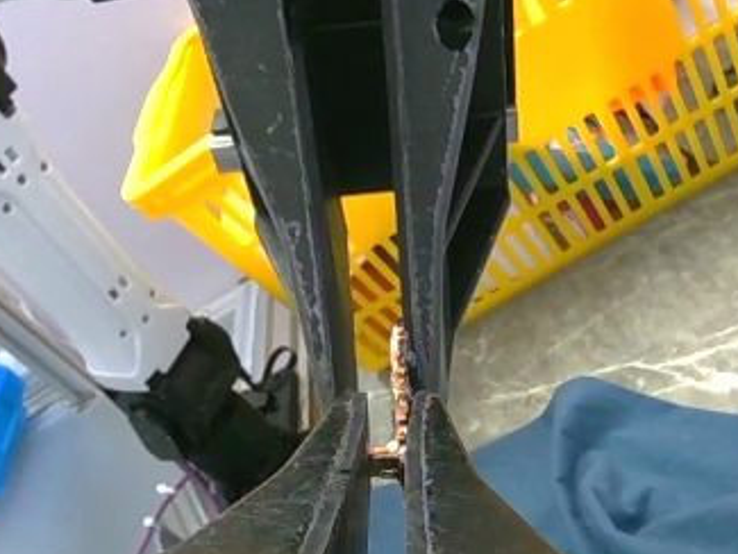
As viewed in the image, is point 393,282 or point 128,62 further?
point 128,62

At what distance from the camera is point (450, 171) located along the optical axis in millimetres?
175

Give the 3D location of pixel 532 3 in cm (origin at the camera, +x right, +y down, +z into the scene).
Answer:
(9.6, -16.0, 52.1)

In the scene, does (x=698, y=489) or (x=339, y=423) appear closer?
(x=339, y=423)

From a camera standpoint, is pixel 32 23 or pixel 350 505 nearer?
pixel 350 505

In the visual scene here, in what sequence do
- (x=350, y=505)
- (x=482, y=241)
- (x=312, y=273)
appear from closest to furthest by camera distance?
(x=350, y=505), (x=312, y=273), (x=482, y=241)

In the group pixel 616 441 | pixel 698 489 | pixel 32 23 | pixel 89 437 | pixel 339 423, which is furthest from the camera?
pixel 89 437

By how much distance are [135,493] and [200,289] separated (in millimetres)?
252

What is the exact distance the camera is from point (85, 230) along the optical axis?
0.55m

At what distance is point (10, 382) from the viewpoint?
102.1 cm

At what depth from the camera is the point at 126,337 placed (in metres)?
0.58

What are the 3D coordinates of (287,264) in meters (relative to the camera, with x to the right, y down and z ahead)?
(-0.016, -0.002, 0.184)

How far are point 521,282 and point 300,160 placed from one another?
19.54 inches

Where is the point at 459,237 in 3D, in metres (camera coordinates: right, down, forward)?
(0.022, -0.009, 0.214)

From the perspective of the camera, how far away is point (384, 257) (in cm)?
63.0

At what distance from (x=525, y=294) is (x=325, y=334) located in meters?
0.50

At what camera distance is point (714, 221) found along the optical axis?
0.60m

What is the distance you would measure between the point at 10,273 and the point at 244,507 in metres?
0.49

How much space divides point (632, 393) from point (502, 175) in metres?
0.33

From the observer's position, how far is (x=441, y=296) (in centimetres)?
17.5

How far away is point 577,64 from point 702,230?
149mm

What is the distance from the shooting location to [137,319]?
58.1 cm

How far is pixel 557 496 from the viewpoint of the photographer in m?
0.47
